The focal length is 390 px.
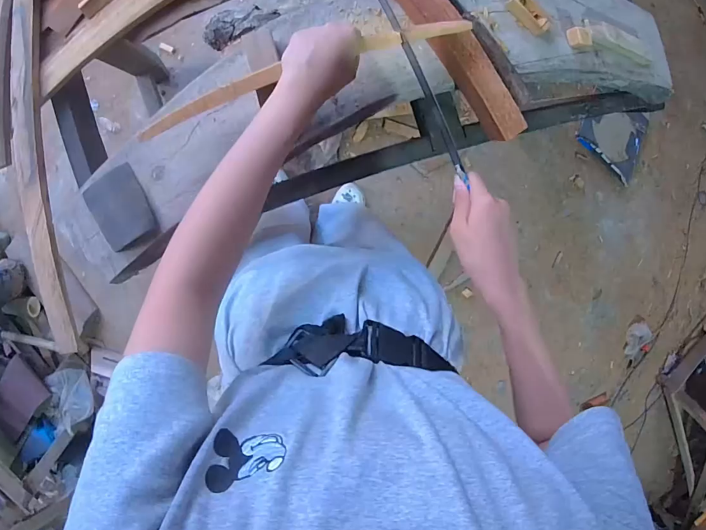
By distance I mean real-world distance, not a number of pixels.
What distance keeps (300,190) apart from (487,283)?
320mm

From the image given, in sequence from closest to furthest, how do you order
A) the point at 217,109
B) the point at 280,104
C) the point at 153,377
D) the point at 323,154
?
the point at 153,377 → the point at 280,104 → the point at 217,109 → the point at 323,154

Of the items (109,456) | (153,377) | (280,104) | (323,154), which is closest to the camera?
(109,456)

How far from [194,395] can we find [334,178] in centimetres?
40.5

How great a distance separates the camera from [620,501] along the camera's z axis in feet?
0.574

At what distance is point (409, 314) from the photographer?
1.262 feet

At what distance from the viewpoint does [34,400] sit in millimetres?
991

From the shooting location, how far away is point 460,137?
55.5cm

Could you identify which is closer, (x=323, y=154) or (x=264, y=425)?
(x=264, y=425)

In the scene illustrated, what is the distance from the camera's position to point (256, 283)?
43.1 cm

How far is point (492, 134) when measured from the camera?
0.461 meters

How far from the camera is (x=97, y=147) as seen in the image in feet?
1.727

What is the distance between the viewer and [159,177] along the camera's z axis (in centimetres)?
44.3

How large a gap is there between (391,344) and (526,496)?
0.183 meters

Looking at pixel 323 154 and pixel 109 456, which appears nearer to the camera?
pixel 109 456

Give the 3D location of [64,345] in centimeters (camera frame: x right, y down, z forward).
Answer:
(-45.2, 12.2, 48.7)

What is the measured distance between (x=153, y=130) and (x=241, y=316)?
217 millimetres

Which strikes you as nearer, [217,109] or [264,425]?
[264,425]

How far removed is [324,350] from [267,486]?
0.155 m

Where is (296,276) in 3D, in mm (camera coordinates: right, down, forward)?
(-60, 12, 414)

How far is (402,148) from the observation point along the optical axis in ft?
1.854

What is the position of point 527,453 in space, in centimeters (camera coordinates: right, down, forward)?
(12.0, 12.2, 22.2)

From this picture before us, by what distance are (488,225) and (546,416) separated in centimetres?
20.1
